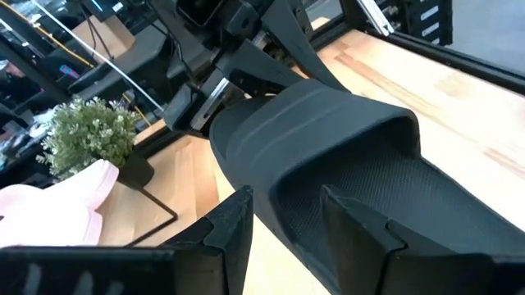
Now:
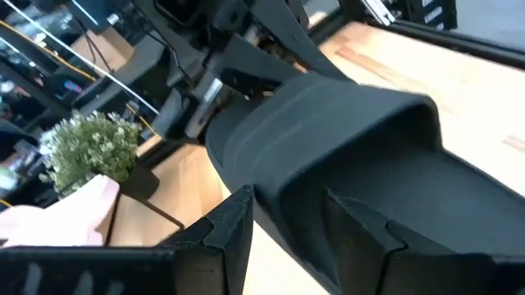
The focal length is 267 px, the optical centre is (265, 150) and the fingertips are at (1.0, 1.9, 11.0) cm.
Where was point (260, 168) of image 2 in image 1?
[260, 164]
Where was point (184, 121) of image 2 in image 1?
[190, 114]
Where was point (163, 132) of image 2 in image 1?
[172, 123]
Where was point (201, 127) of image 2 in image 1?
[205, 121]
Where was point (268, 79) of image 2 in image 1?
[272, 82]
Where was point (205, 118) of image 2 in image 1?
[210, 112]
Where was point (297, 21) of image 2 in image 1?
[302, 32]
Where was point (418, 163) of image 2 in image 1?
[399, 168]
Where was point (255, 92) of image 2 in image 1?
[258, 92]
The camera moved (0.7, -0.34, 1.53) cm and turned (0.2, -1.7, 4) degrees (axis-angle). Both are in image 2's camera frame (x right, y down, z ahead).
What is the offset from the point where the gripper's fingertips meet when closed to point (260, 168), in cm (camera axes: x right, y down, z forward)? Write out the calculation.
Match in image 1: (260, 164)
Lens distortion: small
Without the rotation = (260, 164) rotated by (-0.2, 1.7, -4) degrees = (269, 165)
Shift in x = 269 − 260 = 9 px, too small to triangulate
Depth ≈ 11.1 cm
Right of the camera = (x − centre x) × depth / focal length = (260 − 265) × 11.1 / 267 = -0.2 cm
Down from the camera = (y − centre y) × depth / focal length = (168 − 150) × 11.1 / 267 = 0.7 cm
From the fingertips = (right, down, depth) − fingertips = (-0.2, 0.7, 11.1) − (1.0, 1.9, 11.0) = (-1.2, -1.2, 0.1) cm
Is that point where the fingertips would close? maybe
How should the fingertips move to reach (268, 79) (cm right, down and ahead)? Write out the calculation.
Match in image 1: (272, 82)
Lens distortion: small
Without the rotation = (272, 82) rotated by (-0.2, 1.7, -4) degrees = (275, 82)
Shift in x = 275 − 268 = 7 px, too small to triangulate
Depth ≈ 16.9 cm
Right of the camera = (x − centre x) × depth / focal length = (268 − 265) × 16.9 / 267 = 0.2 cm
Down from the camera = (y − centre y) × depth / focal length = (79 − 150) × 16.9 / 267 = -4.5 cm
From the fingertips = (right, down, depth) − fingertips = (0.2, -4.5, 16.9) − (1.0, 1.9, 11.0) = (-0.8, -6.4, 5.9) cm
Is that point where the fingertips would close? no
